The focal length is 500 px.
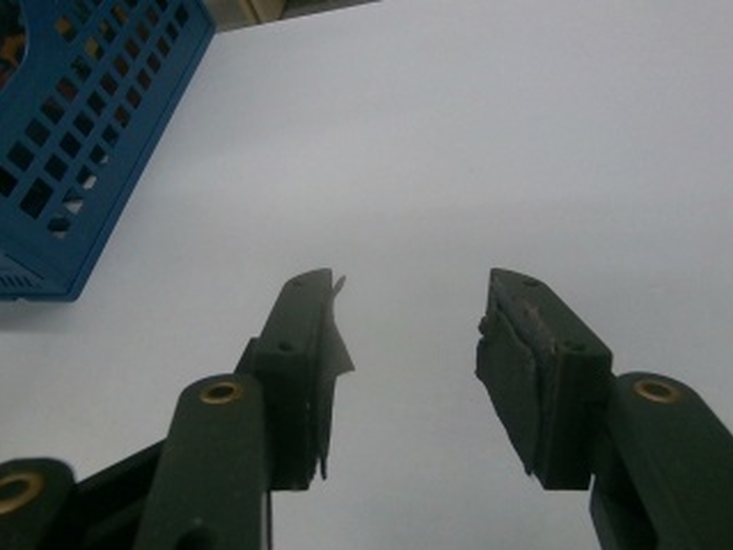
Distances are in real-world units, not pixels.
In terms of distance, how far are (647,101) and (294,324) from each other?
0.238 meters

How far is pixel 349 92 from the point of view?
0.312m

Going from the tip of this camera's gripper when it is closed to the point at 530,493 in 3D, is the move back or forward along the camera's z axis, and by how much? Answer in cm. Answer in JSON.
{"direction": "forward", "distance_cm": 5.5}

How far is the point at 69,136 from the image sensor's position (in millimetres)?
291

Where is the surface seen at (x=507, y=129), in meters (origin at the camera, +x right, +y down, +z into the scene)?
(0.073, -0.075, 0.258)

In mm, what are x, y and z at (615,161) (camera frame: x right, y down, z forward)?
(115, -52, 229)

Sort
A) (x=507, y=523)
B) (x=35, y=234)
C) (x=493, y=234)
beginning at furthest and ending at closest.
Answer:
(x=35, y=234) > (x=493, y=234) > (x=507, y=523)

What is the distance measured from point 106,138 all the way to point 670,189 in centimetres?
31.6

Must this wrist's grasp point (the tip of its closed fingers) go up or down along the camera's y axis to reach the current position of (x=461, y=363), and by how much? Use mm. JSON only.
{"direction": "down", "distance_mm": 28}

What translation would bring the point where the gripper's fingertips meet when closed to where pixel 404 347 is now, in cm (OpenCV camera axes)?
(0.7, 2.4, 9.7)

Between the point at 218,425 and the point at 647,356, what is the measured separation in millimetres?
169

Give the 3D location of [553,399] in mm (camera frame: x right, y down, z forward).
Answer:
(28, 18, 74)

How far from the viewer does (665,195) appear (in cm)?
21.2

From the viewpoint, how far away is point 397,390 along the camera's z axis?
200mm

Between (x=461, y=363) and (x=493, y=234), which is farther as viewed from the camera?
(x=493, y=234)

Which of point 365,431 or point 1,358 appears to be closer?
point 365,431

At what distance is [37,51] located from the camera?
0.263 meters

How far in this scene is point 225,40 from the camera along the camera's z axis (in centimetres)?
39.4

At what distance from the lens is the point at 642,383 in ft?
0.232

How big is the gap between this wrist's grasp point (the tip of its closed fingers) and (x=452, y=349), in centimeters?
9.7

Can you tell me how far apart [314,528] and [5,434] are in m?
0.174

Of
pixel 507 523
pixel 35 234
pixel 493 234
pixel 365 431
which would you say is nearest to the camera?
pixel 507 523

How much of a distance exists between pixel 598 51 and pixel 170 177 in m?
0.264

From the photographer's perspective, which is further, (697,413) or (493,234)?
(493,234)

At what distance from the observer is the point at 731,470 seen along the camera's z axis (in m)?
0.055

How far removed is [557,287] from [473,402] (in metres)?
0.059

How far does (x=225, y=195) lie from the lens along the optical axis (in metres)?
0.293
